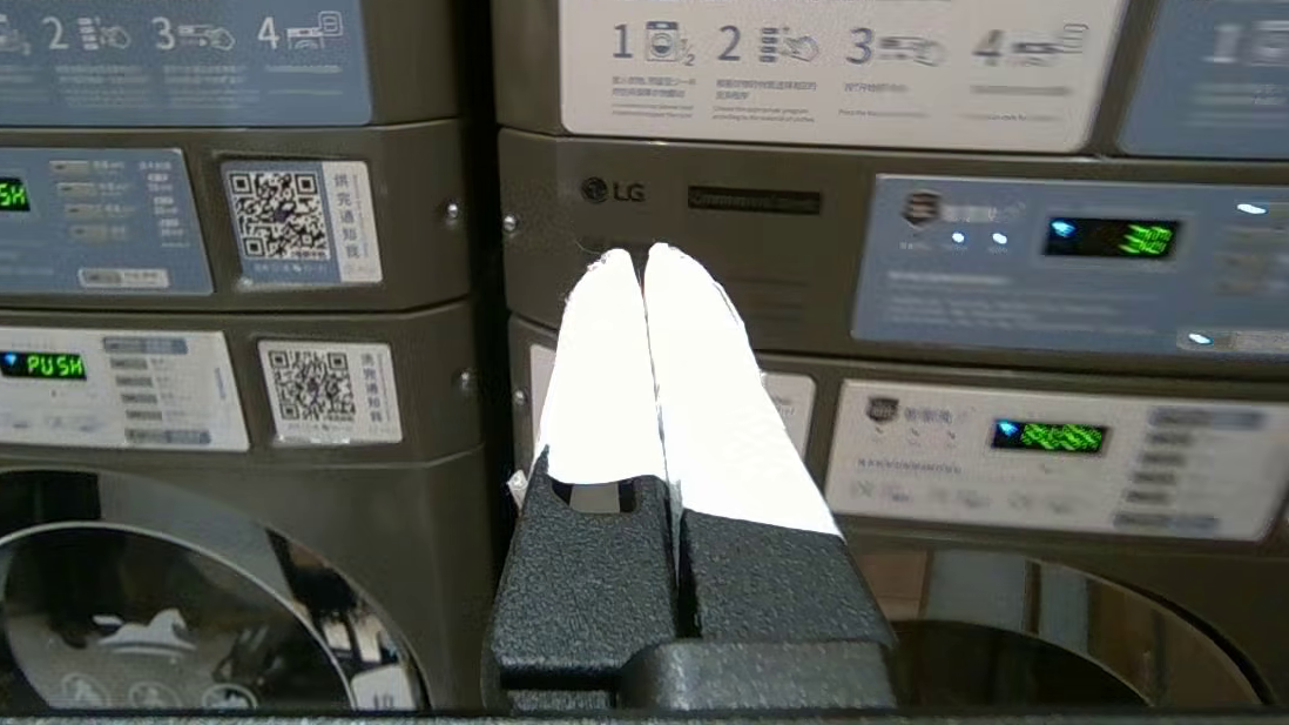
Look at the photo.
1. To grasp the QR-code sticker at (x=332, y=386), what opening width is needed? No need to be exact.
about 10 centimeters
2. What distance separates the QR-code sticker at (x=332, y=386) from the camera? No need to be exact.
about 58 centimeters
